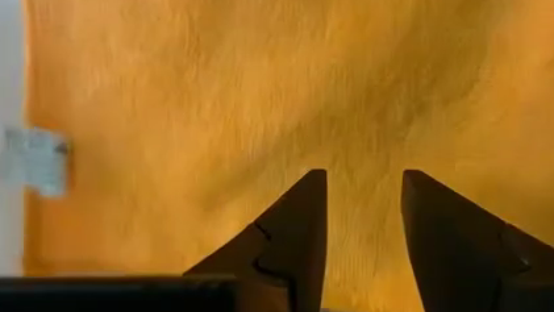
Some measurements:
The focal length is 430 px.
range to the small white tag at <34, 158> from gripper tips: 5.8 in
